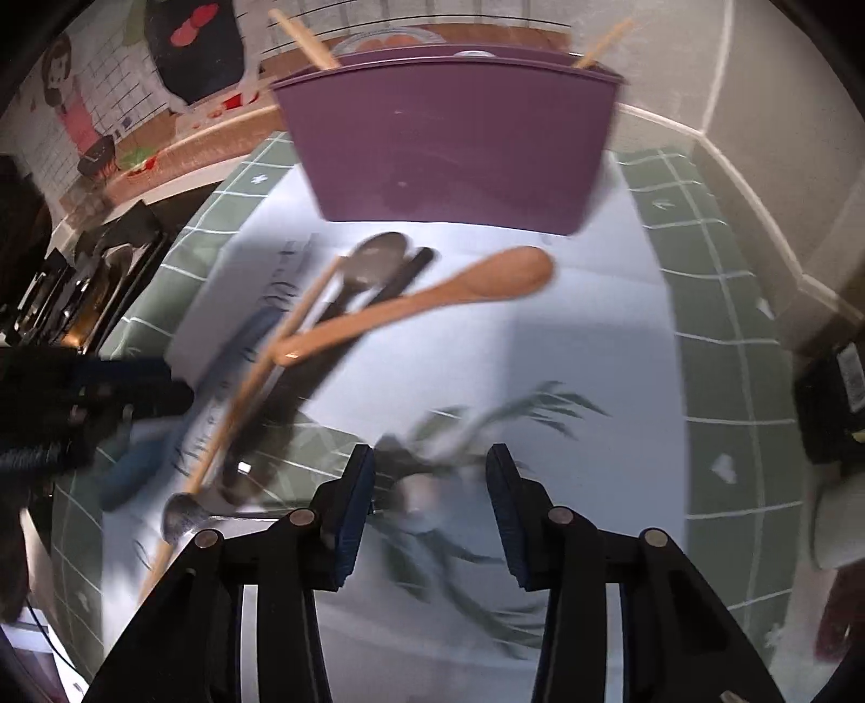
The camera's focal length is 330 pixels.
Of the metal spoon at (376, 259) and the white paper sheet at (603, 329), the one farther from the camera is the metal spoon.
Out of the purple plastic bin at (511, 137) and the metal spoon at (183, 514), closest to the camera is the metal spoon.
